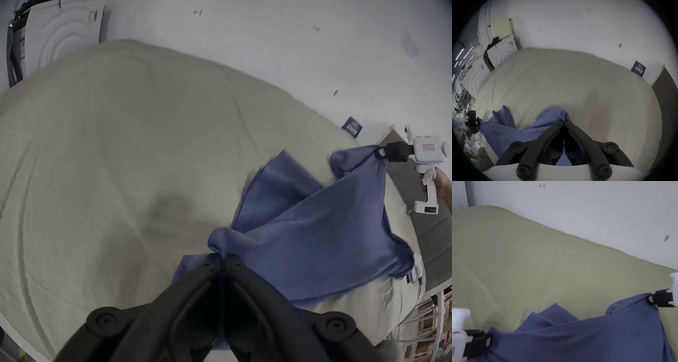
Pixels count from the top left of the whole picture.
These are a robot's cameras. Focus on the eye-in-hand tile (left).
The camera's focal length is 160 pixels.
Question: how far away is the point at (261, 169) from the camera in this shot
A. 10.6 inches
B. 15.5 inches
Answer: A

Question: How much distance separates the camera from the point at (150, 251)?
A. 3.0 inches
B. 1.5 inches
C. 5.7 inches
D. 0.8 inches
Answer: C

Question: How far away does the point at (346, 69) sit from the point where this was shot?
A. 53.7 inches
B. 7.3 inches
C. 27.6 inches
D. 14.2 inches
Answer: C

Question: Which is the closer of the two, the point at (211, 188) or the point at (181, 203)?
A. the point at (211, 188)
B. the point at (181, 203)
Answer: B

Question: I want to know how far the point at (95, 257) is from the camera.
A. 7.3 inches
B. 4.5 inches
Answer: B

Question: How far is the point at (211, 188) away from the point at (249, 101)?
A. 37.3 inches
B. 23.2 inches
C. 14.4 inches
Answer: C

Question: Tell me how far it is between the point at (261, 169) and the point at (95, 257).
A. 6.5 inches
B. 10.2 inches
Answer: B

